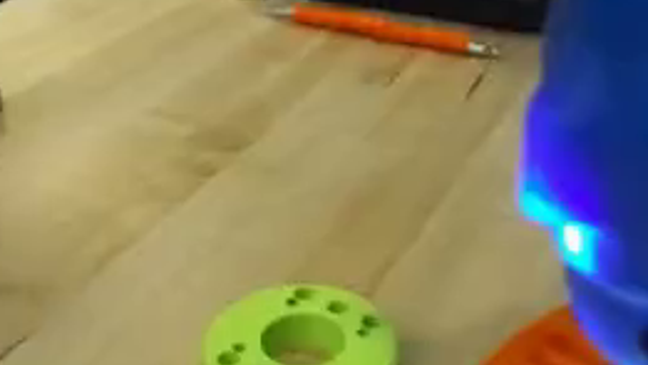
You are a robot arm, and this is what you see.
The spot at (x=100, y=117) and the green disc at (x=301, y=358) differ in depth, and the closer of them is the green disc at (x=301, y=358).
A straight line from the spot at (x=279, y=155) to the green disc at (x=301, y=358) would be 20.4 cm long.
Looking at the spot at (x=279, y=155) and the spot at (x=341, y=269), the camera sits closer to the spot at (x=341, y=269).
